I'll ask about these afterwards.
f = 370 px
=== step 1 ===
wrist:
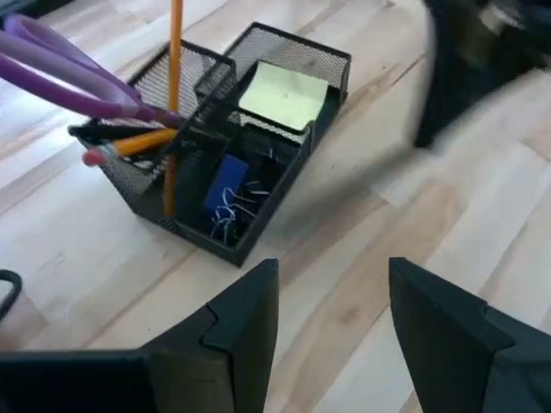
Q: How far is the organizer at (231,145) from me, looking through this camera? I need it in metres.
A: 0.30 m.
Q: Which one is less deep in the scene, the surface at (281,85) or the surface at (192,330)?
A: The surface at (192,330).
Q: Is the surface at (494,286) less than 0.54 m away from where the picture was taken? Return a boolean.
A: True
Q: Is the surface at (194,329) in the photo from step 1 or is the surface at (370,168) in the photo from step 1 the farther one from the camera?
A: The surface at (370,168) in the photo from step 1.
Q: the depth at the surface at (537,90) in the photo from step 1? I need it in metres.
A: 0.37 m.
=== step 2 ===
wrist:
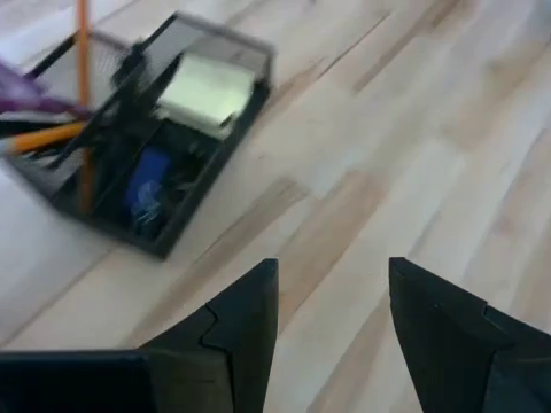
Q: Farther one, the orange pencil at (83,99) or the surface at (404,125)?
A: The surface at (404,125).
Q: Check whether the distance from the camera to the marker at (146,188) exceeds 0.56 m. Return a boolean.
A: False
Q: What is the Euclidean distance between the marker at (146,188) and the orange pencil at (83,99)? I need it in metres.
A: 0.07 m.
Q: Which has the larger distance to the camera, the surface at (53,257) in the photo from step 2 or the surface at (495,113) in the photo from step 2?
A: The surface at (495,113) in the photo from step 2.
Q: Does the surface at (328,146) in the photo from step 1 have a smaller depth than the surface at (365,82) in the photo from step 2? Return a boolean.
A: True
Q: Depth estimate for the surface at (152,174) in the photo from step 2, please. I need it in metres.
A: 0.29 m.
